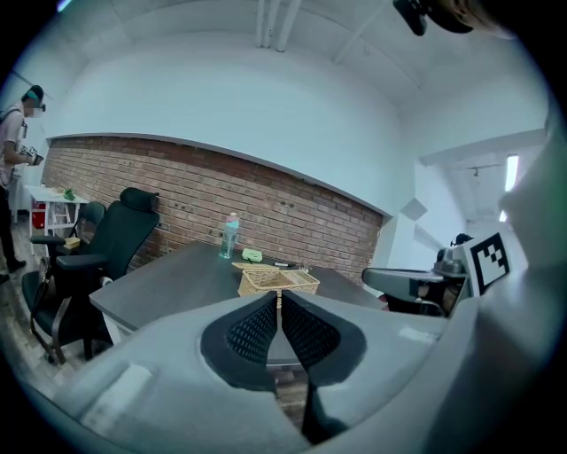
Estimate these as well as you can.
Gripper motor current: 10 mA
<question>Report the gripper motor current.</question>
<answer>The gripper motor current is 10 mA.</answer>
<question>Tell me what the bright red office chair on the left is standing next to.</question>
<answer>The office chair on the left is black, not red, and it stands next to a dark-topped table.</answer>
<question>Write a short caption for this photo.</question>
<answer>Gripper facing a desk by a brick wall</answer>
<question>If I'm looking through this camera, how far away is the box at (276, 281) (meters)? No need to be exact.</question>
<answer>roughly 0.55 metres</answer>
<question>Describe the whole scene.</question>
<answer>A wide-angle view from behind a gripper with black fingers shows a dark-topped table holding a bottle, a woven-looking basket and a few small items. A black office chair and a standing person are on the left, and a brick wall with a white wall above it runs behind the table. On the right, an opening leads to another area with bright ceiling lights.</answer>
<question>The spot at pixel (282, 184) or the spot at pixel (229, 317): which one is nearer the camera?</question>
<answer>the spot at pixel (229, 317)</answer>
